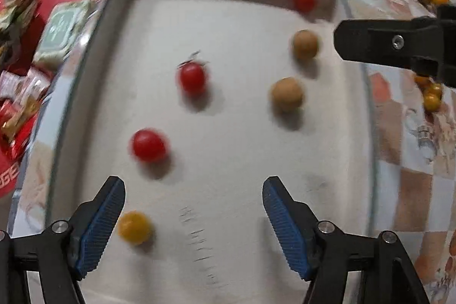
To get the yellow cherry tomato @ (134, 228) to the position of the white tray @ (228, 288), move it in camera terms 59 mm right, 50 mm down and 1 mm forward.
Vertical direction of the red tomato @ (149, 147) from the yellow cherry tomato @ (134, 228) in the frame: up
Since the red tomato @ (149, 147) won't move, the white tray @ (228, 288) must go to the left in the image to meet it.
